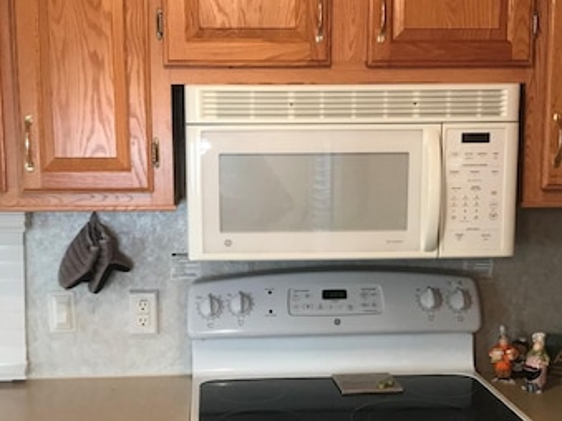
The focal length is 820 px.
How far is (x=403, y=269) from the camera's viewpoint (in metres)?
2.26

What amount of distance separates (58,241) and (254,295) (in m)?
0.55

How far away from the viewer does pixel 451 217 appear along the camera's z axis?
1909 mm

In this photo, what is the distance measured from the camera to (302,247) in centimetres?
189

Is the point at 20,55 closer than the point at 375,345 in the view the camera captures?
Yes

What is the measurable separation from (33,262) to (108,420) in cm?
54

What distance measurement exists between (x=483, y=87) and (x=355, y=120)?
304 millimetres

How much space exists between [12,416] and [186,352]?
51cm

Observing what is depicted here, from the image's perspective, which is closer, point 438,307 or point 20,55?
point 20,55

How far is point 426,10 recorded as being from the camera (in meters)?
1.90

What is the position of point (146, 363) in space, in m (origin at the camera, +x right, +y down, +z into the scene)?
(-0.37, 0.42, 2.23)

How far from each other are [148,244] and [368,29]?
0.81 meters

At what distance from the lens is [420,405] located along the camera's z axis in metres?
1.98

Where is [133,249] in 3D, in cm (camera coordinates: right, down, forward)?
(-40, 11, 221)

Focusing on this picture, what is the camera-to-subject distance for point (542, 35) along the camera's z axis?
193 centimetres

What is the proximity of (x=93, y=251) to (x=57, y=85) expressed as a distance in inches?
17.9

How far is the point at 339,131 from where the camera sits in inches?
74.0

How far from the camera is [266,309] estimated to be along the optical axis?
2150 mm

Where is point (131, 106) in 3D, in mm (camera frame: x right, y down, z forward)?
(-340, -234, 1885)

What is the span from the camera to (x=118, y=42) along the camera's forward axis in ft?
6.13
